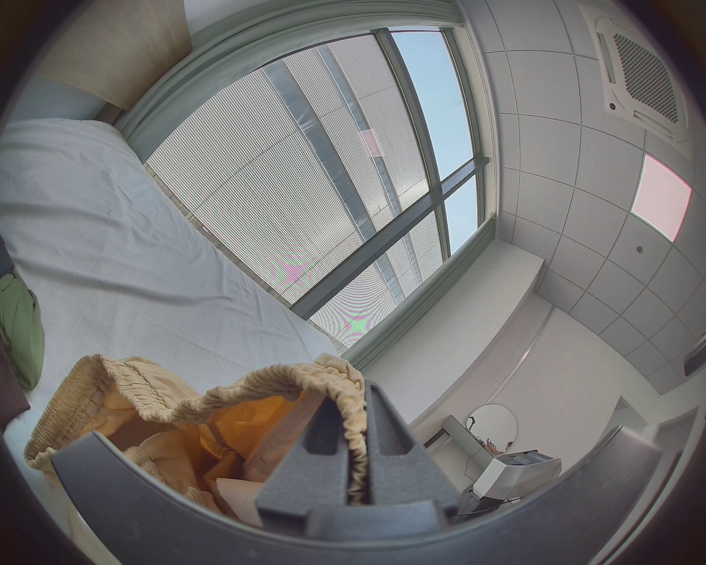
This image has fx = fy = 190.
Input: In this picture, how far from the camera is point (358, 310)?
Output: 1761 mm
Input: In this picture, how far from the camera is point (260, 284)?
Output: 1206 mm
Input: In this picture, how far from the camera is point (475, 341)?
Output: 1765 mm
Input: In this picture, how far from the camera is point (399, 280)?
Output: 1892 mm
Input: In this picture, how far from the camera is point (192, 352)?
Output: 314 mm
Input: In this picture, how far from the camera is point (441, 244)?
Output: 2061 mm
